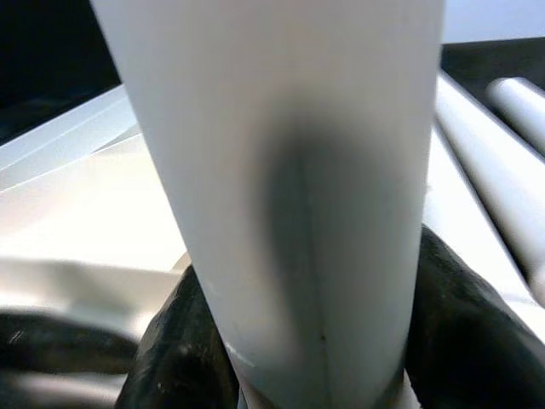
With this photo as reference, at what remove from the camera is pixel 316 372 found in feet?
0.191

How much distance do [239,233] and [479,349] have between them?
0.044 metres

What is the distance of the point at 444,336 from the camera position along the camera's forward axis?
5.9 cm

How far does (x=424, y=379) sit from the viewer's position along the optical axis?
0.204ft

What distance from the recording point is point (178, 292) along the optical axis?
0.066 meters

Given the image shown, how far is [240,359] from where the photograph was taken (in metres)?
0.062

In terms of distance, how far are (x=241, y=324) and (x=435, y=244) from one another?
0.135 ft

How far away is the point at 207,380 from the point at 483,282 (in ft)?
0.169

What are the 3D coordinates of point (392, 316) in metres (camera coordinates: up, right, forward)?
(-0.020, 0.020, 0.058)

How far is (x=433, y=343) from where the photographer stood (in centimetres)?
6.0

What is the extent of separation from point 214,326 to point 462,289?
0.044m

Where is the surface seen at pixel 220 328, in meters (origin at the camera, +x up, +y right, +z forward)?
(-0.023, -0.009, 0.061)

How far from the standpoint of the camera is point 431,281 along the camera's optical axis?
0.203 feet

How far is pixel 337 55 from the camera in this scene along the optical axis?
0.044 metres

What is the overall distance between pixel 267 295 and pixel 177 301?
0.064ft

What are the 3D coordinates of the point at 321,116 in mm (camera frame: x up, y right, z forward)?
(12, 7, 48)

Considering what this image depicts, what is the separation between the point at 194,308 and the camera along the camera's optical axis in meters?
0.061
